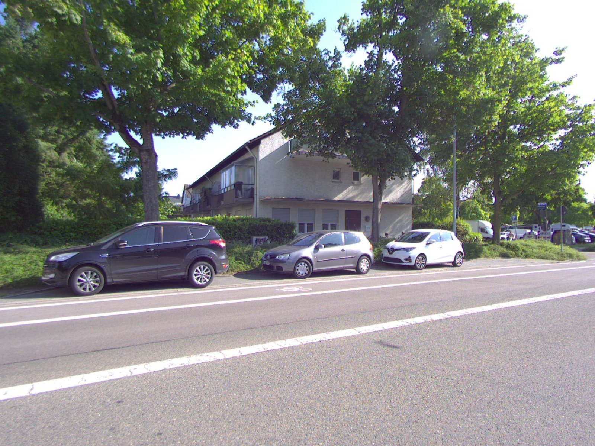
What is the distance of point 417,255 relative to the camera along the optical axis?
1473 centimetres

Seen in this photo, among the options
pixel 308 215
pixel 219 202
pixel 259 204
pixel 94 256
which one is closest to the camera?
pixel 94 256

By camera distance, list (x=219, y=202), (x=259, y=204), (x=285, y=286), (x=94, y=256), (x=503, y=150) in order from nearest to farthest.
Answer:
1. (x=94, y=256)
2. (x=285, y=286)
3. (x=503, y=150)
4. (x=259, y=204)
5. (x=219, y=202)

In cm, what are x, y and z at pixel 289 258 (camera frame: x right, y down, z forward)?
(-26, 107, 1130)

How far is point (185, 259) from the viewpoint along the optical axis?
9.44 meters

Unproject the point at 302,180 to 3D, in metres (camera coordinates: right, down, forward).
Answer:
(0.33, -2.74, 24.21)

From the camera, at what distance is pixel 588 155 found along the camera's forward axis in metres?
20.5

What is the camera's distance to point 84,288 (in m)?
8.33

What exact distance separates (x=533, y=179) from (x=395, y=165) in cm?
1123

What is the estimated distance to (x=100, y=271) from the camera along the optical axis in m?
8.72

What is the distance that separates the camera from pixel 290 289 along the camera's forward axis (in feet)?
29.4

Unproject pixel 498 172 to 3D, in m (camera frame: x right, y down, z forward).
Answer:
(12.32, -2.97, 22.75)

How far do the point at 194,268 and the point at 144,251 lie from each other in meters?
1.44

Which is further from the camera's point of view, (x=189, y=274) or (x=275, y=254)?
(x=275, y=254)

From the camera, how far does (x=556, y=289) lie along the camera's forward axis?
8.87 m

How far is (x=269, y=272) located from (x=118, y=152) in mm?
6611

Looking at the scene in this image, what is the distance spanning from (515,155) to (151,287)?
19107 mm

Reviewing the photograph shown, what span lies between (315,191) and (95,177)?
13.2 m

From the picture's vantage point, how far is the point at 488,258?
18547 millimetres

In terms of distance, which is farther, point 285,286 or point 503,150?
point 503,150

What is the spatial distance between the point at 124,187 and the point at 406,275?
38.3 feet

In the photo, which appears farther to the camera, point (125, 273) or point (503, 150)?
point (503, 150)

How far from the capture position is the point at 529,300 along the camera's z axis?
741 cm
